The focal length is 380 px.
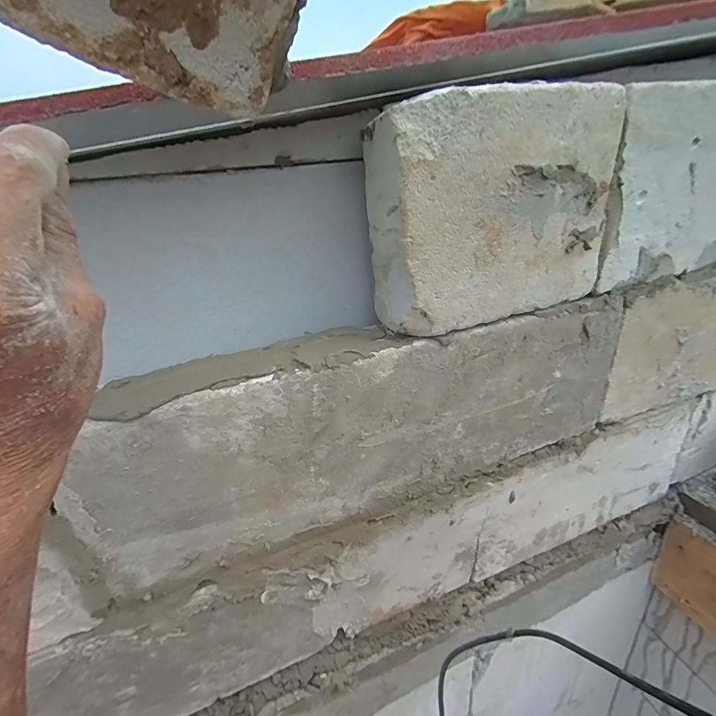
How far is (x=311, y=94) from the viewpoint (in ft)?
1.109

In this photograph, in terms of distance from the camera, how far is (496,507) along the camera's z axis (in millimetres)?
520

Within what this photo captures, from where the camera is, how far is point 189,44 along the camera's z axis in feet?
0.597

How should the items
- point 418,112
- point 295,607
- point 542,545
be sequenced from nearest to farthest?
point 418,112
point 295,607
point 542,545

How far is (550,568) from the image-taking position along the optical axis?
626 mm

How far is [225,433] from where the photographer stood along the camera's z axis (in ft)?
1.062

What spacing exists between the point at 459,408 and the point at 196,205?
33.3 cm

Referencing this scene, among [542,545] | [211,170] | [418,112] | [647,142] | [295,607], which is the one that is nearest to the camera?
[418,112]

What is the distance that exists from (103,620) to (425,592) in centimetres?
39.3

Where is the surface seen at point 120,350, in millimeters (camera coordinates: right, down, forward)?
(-220, -7, 350)

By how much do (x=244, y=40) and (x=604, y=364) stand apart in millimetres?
510

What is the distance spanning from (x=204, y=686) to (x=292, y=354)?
0.421 meters

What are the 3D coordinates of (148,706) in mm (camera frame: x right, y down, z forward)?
(-233, 388, 421)

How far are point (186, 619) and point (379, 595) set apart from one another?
0.245 meters

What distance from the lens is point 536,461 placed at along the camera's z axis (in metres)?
0.516

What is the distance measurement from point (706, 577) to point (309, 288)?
881mm

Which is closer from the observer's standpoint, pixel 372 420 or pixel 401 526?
pixel 372 420

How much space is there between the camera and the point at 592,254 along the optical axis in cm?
40.3

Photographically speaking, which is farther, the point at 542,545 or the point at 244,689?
the point at 542,545

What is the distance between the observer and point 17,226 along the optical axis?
0.366 feet

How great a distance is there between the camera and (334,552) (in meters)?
0.429

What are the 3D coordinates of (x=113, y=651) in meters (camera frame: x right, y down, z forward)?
(-0.239, 0.288, 0.370)

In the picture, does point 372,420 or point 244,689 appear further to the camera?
point 244,689
